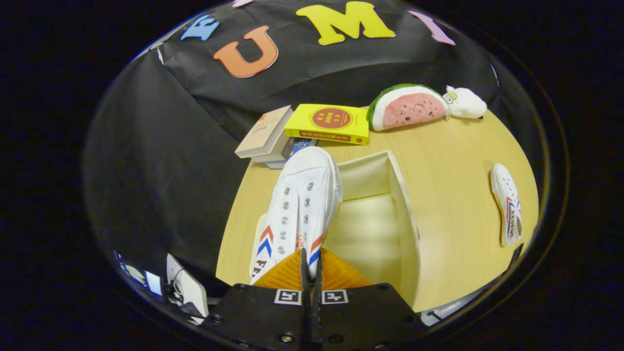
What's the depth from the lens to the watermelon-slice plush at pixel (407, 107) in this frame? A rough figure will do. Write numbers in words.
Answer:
thirty-six centimetres
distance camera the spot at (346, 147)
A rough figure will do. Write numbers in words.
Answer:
forty-eight centimetres
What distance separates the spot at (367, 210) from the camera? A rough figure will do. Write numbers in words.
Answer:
thirty-two centimetres
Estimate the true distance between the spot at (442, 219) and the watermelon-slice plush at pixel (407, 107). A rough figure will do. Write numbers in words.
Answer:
thirty-six centimetres
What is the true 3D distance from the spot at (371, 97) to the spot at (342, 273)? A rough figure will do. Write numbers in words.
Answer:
seventy-six centimetres
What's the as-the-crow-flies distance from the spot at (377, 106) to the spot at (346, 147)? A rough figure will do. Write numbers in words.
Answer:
eighteen centimetres
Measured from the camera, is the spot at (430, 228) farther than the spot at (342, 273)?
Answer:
yes
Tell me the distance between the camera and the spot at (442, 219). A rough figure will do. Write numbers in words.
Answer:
twenty-four centimetres
